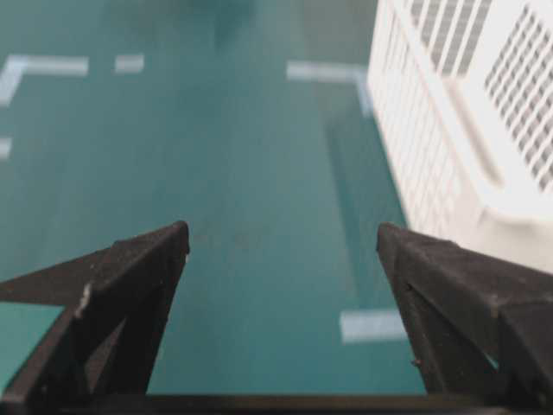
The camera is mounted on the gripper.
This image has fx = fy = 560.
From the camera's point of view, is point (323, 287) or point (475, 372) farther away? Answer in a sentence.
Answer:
As for point (475, 372) and point (323, 287), the farther away is point (323, 287).
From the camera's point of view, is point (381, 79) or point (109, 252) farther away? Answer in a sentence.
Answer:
As for point (109, 252) and point (381, 79), the farther away is point (381, 79).
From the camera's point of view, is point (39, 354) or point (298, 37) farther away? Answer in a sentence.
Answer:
As for point (298, 37) and point (39, 354), the farther away is point (298, 37).
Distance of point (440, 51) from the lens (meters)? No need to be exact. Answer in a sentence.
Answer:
Relative to the camera, point (440, 51) sits at a depth of 0.54 m.
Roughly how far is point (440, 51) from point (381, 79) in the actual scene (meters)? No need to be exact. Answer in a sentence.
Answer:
From point (440, 51) to point (381, 79) it is 0.08 m.
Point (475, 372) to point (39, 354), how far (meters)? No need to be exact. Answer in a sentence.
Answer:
Point (475, 372) and point (39, 354) sit about 0.09 m from each other.
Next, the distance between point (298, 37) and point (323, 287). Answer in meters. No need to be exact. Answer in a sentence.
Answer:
The 3D distance between point (298, 37) and point (323, 287) comes to 0.32 m.
